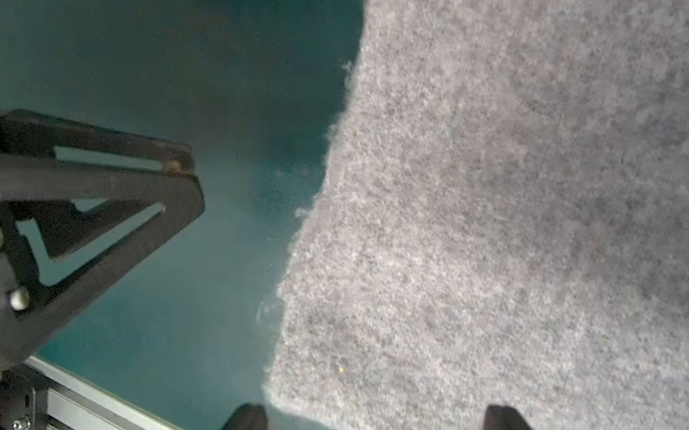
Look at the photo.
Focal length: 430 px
Compute the depth difference, the point at (269, 289) minus the point at (666, 231). -> 4.7 inches
What depth does the camera see the point at (393, 250) at? -> 7.8 inches
How much distance separates the camera from the point at (601, 141)? -> 5.8 inches
How far from the camera would you say the point at (53, 300) is? -> 5.8 inches
Quick one: depth of the point at (506, 119)? -> 6.3 inches
If I'm looking through this camera, how far away is the point at (549, 168)? -> 6.1 inches
Could you work out the distance between the point at (601, 141) and the point at (393, 250)? -> 3.6 inches
